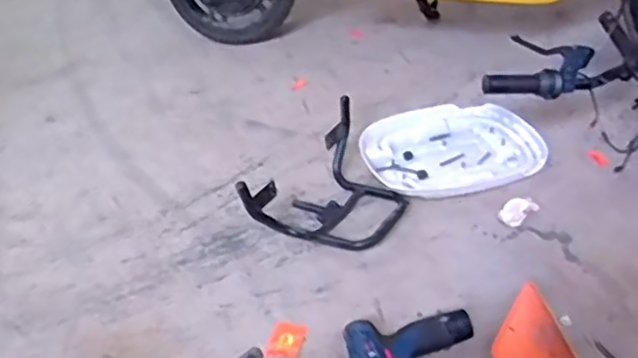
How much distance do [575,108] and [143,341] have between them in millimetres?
1000

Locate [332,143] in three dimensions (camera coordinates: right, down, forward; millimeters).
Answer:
(26, -69, 1302)

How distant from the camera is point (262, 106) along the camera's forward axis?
1.56m

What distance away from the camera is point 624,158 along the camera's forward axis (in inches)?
52.07

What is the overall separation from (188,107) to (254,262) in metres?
0.56

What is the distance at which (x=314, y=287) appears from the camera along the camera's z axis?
1.13 metres

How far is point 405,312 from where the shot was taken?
1.06 m

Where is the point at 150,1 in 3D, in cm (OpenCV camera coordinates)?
(-50.8, -53.5, 202.5)

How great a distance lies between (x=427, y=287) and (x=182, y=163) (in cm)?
60.0

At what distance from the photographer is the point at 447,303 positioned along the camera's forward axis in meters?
1.08

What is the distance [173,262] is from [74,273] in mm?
176

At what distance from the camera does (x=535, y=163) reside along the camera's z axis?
130.5cm

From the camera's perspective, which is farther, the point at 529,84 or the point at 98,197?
the point at 98,197

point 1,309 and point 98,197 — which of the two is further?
point 98,197

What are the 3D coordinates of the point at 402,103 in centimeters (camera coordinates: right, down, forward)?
(19.4, -17.5, 155.8)

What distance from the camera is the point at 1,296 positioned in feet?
3.77

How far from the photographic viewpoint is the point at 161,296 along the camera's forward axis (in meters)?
1.13

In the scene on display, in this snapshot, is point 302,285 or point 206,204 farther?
point 206,204

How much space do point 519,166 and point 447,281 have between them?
31.3 cm

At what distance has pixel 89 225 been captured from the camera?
1284mm

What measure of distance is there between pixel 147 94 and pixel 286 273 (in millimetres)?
725

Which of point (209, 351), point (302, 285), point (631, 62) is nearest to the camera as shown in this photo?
point (209, 351)

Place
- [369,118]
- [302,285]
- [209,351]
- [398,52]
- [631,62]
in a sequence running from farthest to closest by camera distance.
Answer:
[398,52] > [369,118] > [631,62] > [302,285] > [209,351]
